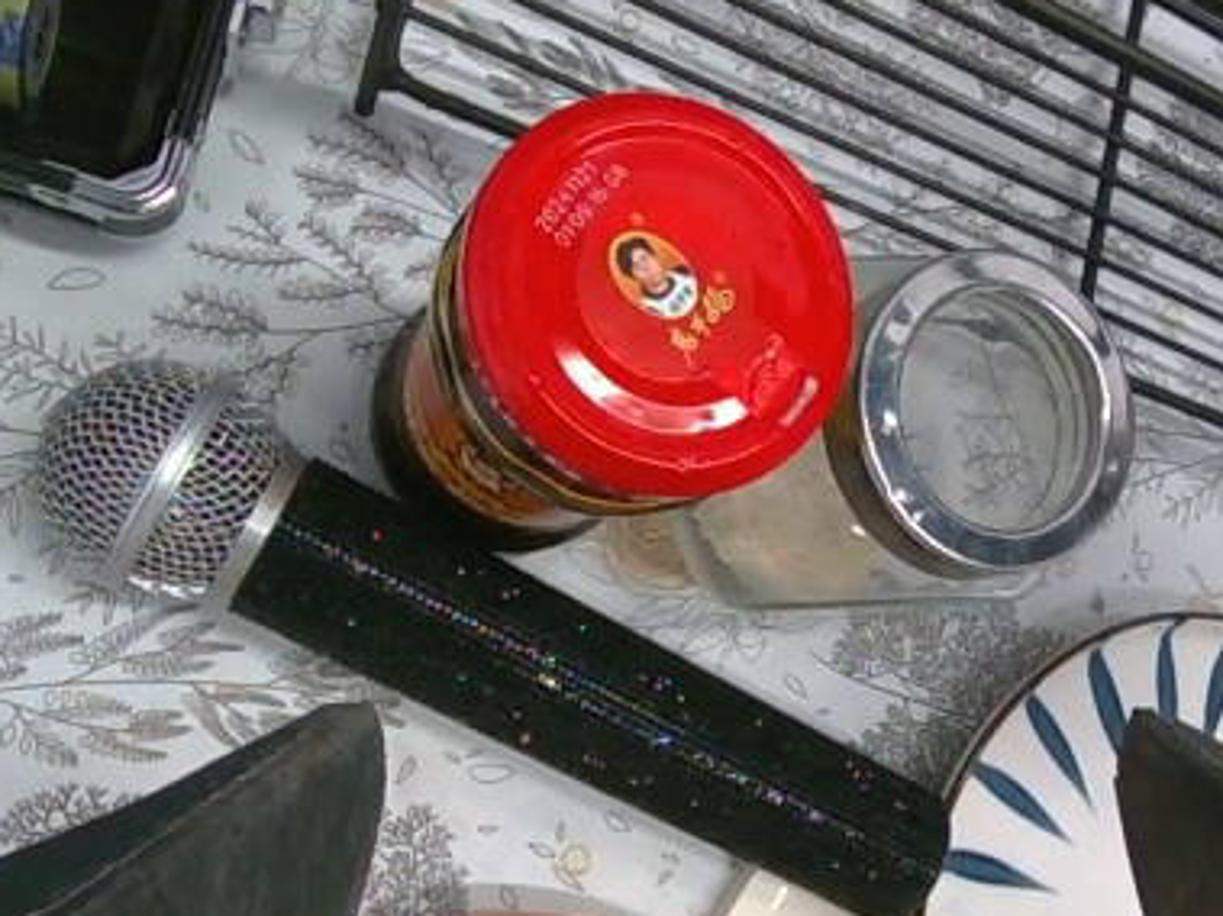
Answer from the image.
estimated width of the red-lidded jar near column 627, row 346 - 6.5 centimeters
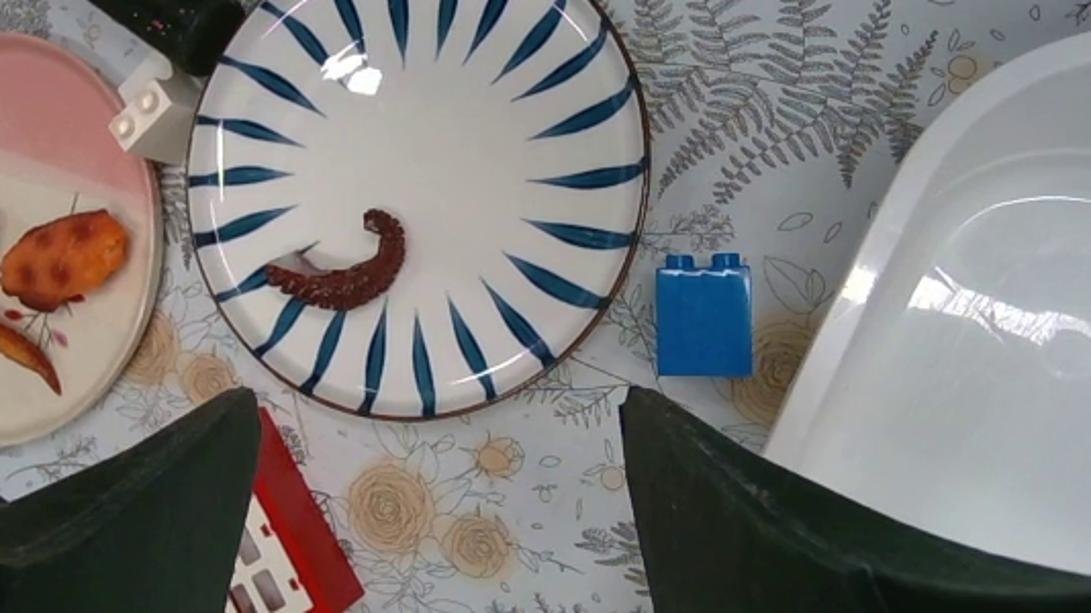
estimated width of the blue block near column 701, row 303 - 3.1 centimeters
